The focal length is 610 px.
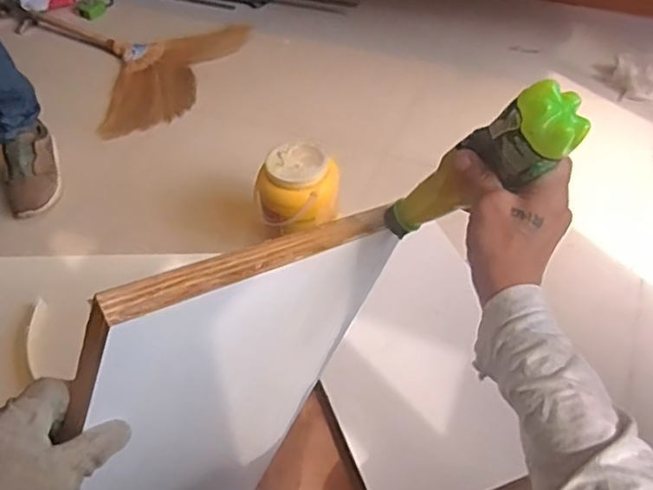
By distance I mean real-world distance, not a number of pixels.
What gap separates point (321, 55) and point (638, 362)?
3.794ft

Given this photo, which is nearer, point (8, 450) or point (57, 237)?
point (8, 450)

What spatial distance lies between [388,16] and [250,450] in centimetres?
152.2

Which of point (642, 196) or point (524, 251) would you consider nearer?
point (524, 251)

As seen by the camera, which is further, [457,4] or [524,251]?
[457,4]

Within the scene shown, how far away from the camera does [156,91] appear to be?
1670mm

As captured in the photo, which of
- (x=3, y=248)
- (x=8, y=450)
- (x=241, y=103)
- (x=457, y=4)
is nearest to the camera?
(x=8, y=450)

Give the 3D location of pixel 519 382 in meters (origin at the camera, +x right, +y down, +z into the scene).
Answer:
(0.126, 0.089, 0.400)

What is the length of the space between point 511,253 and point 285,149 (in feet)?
2.63

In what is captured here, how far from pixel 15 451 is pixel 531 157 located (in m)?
0.39

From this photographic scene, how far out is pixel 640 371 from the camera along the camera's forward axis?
1.07 m

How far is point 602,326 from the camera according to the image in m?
1.15

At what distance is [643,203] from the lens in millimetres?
1387

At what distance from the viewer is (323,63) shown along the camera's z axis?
1.72 meters

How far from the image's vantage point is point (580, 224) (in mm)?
1425

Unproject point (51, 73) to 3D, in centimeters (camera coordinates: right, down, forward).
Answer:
(-78.0, -48.8, 174.1)

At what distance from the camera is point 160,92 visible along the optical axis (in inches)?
65.60

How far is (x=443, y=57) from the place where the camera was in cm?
173.5

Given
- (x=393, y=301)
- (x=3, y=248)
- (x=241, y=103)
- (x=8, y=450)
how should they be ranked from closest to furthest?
(x=8, y=450) → (x=393, y=301) → (x=3, y=248) → (x=241, y=103)

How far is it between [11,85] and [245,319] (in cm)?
108.6

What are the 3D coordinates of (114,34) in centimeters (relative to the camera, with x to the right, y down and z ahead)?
(-65.9, -65.6, 190.8)

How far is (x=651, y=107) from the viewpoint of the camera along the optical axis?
5.179ft

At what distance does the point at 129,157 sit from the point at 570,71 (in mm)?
1185
